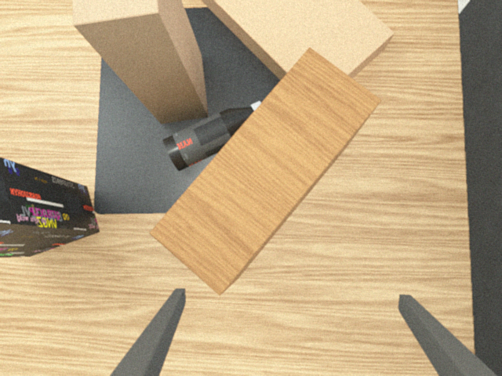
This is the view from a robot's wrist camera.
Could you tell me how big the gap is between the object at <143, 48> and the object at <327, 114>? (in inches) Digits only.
3.7
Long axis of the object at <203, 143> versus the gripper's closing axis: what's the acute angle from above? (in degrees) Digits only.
27
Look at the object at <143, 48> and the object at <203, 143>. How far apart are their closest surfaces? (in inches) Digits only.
0.4
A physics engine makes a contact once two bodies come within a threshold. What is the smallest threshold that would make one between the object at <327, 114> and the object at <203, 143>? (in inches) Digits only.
0.7
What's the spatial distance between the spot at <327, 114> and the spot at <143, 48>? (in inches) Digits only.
7.1
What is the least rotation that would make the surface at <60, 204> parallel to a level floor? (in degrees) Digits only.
90
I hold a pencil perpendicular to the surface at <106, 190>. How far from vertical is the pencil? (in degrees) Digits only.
0
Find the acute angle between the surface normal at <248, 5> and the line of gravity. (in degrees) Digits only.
0
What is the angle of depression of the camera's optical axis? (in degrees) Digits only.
81
